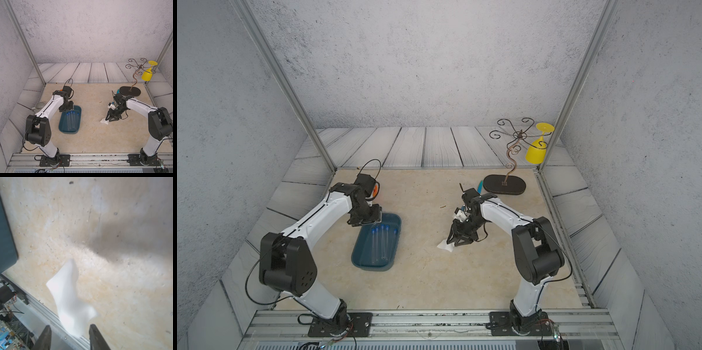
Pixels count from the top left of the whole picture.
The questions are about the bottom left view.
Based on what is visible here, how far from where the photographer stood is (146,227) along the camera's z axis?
10.6 cm

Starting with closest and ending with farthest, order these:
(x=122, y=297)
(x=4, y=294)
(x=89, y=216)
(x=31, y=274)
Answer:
(x=89, y=216) < (x=122, y=297) < (x=31, y=274) < (x=4, y=294)

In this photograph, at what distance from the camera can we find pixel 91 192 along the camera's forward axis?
0.114 metres

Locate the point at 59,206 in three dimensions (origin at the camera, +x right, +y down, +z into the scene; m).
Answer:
(-0.037, -0.071, 0.140)

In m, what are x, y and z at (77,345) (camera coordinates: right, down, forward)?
(-0.033, 0.252, 0.337)

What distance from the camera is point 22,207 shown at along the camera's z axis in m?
0.175

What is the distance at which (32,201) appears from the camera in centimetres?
15.8

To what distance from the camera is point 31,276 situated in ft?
0.938

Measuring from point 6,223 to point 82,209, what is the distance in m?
0.182

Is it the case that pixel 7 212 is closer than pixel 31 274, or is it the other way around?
pixel 7 212

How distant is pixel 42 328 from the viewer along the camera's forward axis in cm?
49.1

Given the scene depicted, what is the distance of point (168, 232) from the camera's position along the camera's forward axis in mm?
101

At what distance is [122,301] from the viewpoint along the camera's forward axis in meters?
0.161

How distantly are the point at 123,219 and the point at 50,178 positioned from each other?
0.328 ft

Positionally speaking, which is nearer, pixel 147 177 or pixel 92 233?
pixel 147 177

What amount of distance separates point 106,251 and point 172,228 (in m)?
0.060

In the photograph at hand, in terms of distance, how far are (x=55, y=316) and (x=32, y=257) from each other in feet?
0.664

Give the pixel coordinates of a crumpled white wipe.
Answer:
[69, 297]
